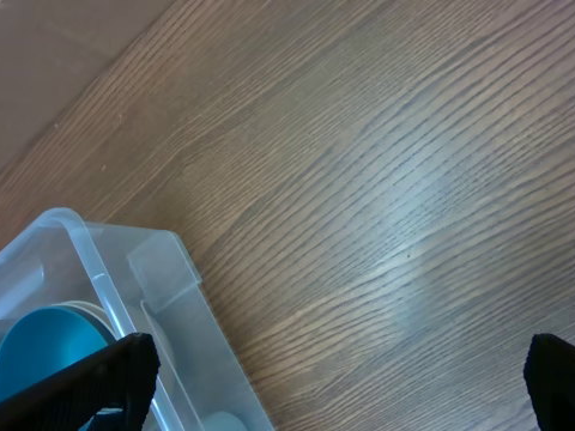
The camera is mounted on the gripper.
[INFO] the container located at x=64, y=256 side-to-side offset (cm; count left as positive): 26.0
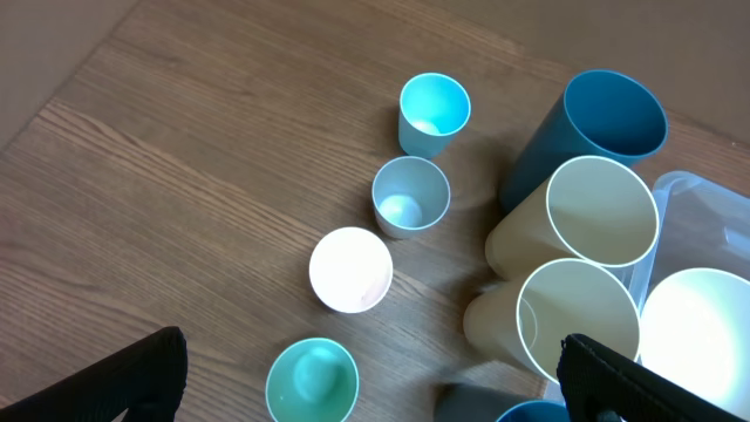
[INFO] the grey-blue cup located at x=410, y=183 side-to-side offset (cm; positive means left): -3.8
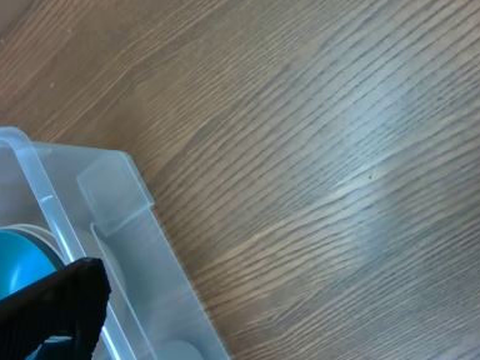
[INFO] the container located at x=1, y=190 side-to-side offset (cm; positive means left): 27.3
